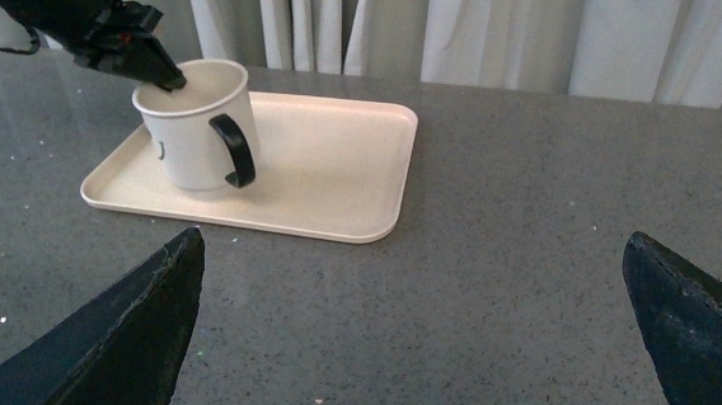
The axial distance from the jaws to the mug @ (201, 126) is 28 cm.
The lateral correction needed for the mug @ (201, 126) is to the left.
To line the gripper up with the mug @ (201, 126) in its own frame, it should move 15 cm to the left and 13 cm down.
